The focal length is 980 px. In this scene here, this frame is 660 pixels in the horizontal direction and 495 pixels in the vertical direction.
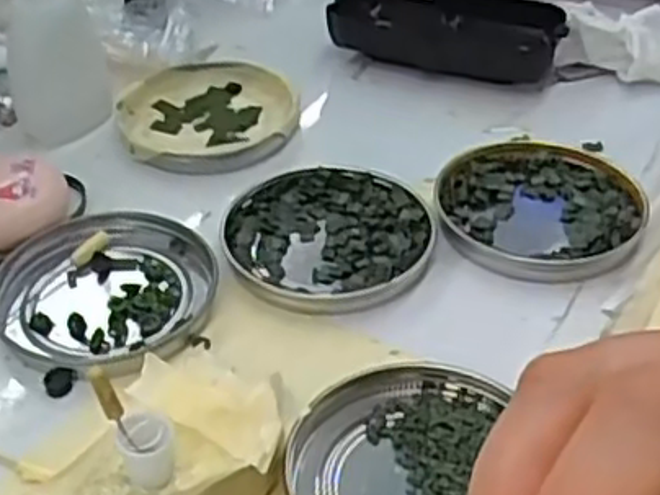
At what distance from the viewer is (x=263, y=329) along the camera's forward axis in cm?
34.6

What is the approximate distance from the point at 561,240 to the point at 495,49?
5.37 inches

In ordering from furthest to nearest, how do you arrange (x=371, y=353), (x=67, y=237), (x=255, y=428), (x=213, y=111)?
1. (x=213, y=111)
2. (x=67, y=237)
3. (x=371, y=353)
4. (x=255, y=428)

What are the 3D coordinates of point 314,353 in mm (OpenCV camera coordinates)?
(-5, 37, 339)

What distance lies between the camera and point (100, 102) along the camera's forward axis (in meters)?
0.436

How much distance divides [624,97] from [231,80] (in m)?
0.185

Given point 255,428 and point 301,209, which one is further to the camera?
point 301,209

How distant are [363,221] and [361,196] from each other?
14mm

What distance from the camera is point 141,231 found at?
1.239 feet

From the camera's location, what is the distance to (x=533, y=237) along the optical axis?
1.248 ft

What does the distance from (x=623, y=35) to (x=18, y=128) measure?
0.281 m

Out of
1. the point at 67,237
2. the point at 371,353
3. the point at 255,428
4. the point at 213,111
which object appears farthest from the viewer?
the point at 213,111

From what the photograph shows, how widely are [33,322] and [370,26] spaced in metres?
0.234

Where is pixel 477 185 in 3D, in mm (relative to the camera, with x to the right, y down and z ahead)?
(59, -25, 397)

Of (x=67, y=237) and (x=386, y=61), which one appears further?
(x=386, y=61)

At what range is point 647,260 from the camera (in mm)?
363

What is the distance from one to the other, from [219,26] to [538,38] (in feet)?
0.537

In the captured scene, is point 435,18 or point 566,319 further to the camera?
point 435,18

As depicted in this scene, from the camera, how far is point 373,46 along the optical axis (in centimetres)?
48.6

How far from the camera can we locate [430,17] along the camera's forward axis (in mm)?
496

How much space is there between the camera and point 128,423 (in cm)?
24.6

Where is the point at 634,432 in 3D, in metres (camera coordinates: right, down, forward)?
(0.043, 0.026, 0.139)

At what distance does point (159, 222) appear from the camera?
376 mm
